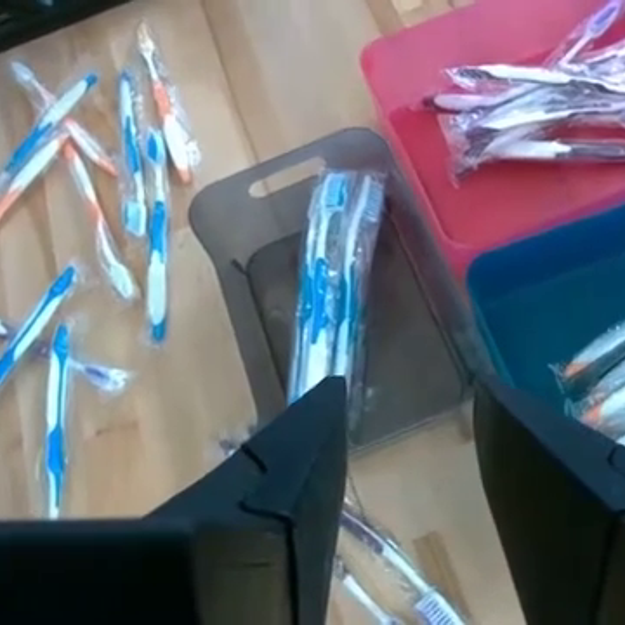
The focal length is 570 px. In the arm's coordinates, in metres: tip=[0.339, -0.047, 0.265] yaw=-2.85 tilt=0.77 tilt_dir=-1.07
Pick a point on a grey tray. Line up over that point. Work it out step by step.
Grey tray: at (415, 322)
Spot straight below the gripper: (469, 500)
Error right in the picture ~ -0.031 m
Error up in the picture ~ 0.120 m
Picture right, in the arm's axes = (cos(yaw), sin(yaw)) = (cos(-2.85), sin(-2.85)) = (-0.958, -0.287)
Picture up, in the arm's axes = (-sin(yaw), cos(yaw)) = (0.287, -0.958)
Move = error right * picture right + error up * picture up = -0.031 * (-0.958, -0.287) + 0.120 * (0.287, -0.958) = (0.064, -0.106) m
Target = tip + move = (0.339, -0.047) + (0.064, -0.106) = (0.403, -0.153) m
Distance to move = sqrt(0.064**2 + (-0.106)**2) = 0.124 m
Already lined up (within 0.02 m)? 0.124 >= 0.02, so no
